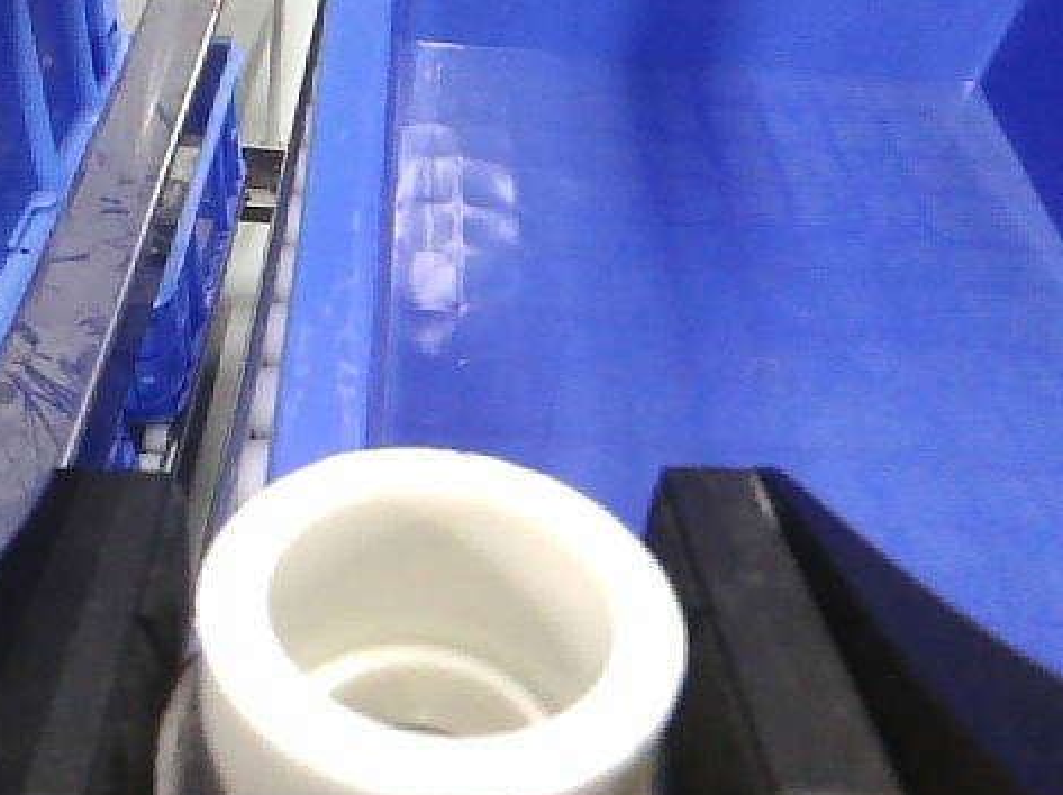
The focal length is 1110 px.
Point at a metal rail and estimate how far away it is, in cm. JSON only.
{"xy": [48, 407], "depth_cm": 36.2}
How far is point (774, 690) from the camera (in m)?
0.080
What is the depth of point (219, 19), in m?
0.544
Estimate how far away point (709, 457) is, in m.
0.395
